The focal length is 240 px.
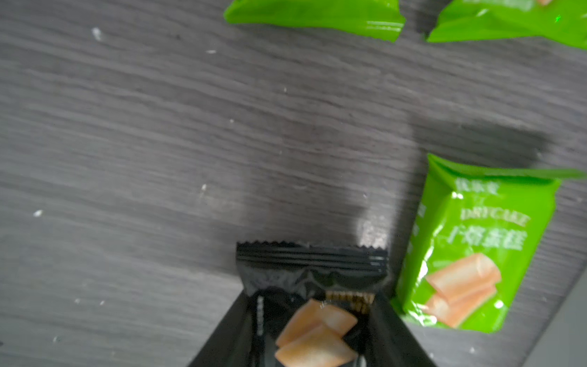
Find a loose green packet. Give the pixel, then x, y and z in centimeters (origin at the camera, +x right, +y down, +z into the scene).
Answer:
(473, 255), at (6.9, 2.5, 8.8)

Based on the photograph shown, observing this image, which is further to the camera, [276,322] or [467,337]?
[467,337]

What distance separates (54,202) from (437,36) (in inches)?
5.96

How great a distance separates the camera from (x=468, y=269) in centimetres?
9.1

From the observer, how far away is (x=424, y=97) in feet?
0.265

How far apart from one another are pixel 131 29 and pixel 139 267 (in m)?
0.087

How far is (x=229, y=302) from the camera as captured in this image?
11.3 centimetres

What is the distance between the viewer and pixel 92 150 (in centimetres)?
8.9

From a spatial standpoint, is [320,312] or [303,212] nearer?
[320,312]

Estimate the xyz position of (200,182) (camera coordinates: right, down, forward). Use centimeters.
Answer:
(-3.6, -0.1, 9.3)

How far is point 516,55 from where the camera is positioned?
0.076m

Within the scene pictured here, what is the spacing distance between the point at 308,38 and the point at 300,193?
52 millimetres

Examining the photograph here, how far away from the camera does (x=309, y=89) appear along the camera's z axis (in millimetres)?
81

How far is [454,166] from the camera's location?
8.2 centimetres

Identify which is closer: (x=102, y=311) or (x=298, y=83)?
(x=298, y=83)

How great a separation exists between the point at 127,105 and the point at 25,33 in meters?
0.035

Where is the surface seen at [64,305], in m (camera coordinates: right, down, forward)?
(-0.104, 0.051, 0.114)

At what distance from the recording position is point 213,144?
8.8cm
